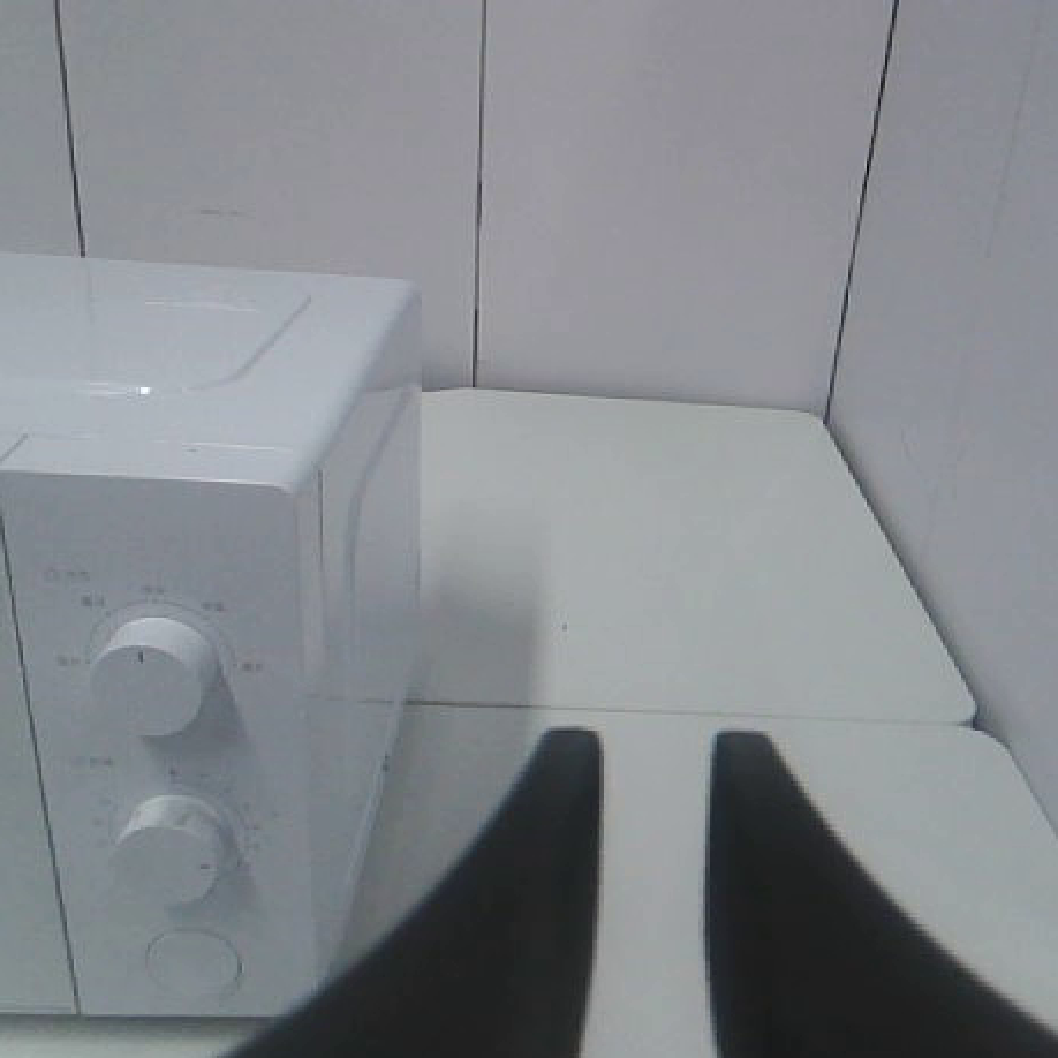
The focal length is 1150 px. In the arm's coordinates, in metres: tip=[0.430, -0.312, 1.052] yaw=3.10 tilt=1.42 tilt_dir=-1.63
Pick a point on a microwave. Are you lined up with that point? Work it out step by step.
Microwave: at (157, 694)
Going straight down, the gripper lands: below the picture
Gap right in the picture ≈ -0.141 m
Gap up in the picture ≈ 0.214 m
Picture right, in the arm's axes = (cos(yaw), sin(yaw)) = (cos(3.10), sin(3.10)) = (-0.999, 0.042)
Picture up, in the arm's axes = (-sin(yaw), cos(yaw)) = (-0.042, -0.999)
Move = gap right · picture right + gap up · picture up = -0.141 · (-0.999, 0.042) + 0.214 · (-0.042, -0.999) = (0.132, -0.220) m
New position = tip + move = (0.430, -0.312) + (0.132, -0.220) = (0.562, -0.532) m
Length of the move = √(0.132² + (-0.220)²) = 0.257 m
Lined up (within 0.02 m)? 0.257 ≥ 0.02, so no
